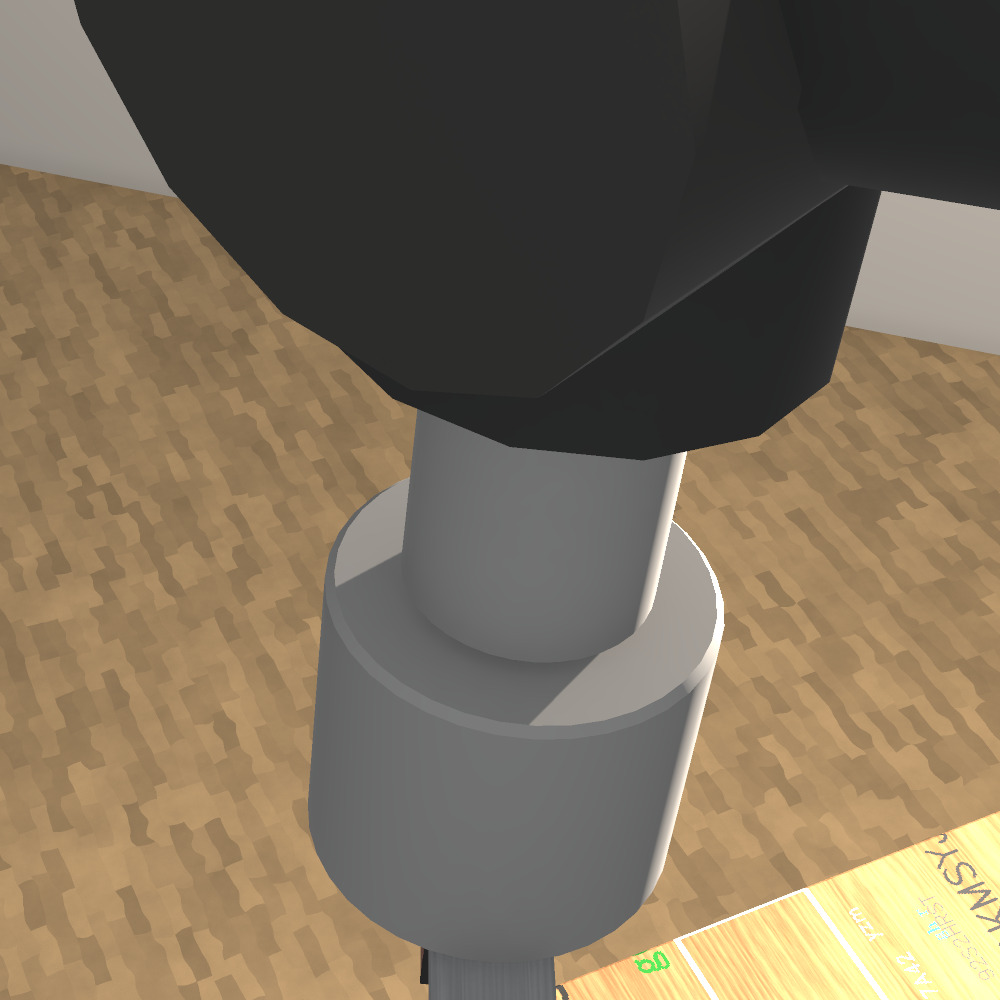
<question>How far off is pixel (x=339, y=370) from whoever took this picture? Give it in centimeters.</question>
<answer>Approx. 257.2cm</answer>
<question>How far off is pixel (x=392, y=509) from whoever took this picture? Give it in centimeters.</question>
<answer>Approx. 35.1cm</answer>
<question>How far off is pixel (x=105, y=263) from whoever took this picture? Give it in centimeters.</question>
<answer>Approx. 275.4cm</answer>
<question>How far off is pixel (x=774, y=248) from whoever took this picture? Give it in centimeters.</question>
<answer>Approx. 25.6cm</answer>
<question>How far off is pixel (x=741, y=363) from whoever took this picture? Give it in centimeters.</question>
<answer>Approx. 26.8cm</answer>
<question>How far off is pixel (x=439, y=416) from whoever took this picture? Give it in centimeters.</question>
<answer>Approx. 27.4cm</answer>
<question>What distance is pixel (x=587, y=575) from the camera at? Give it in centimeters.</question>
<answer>Approx. 31.2cm</answer>
